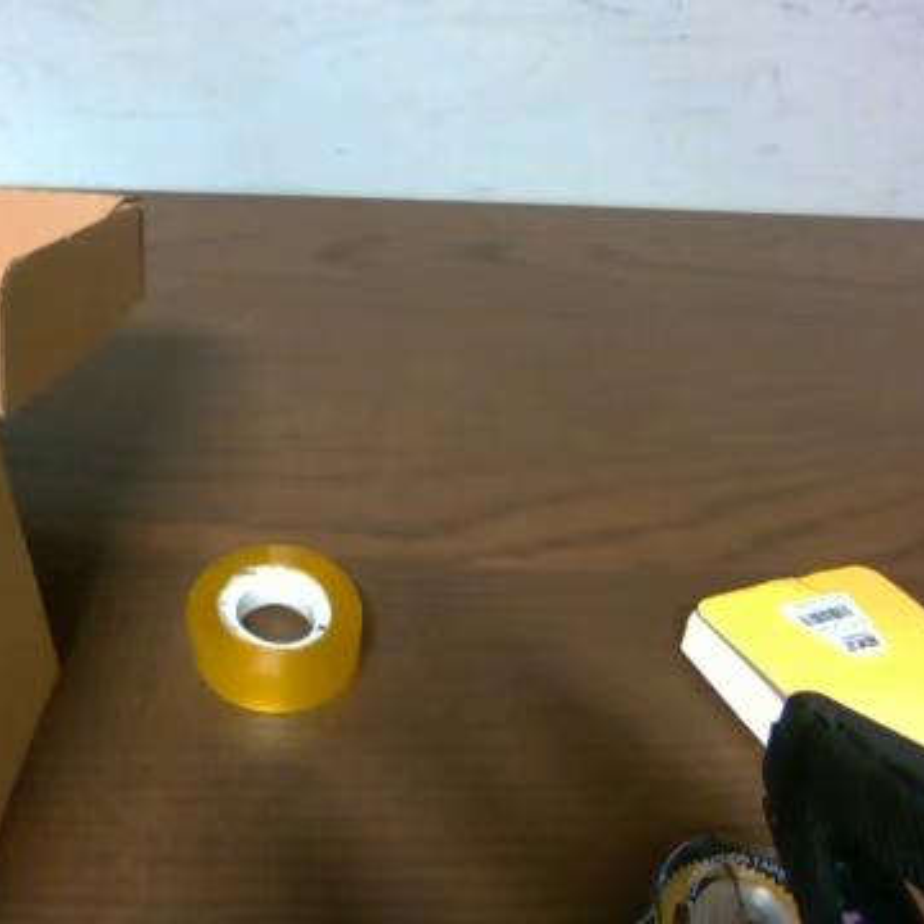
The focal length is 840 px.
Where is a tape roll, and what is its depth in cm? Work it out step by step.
Position in the image: (268, 676)
Edge pixels: (191, 628), (360, 628)
Span in the image = 360 - 191 = 169 px
True span ~ 5.3 cm
Distance = focal length * true span / span in the image = 840 * 5.3 / 169 = 26.3 cm
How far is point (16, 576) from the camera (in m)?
0.223
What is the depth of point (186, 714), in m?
0.253
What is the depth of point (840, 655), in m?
0.254
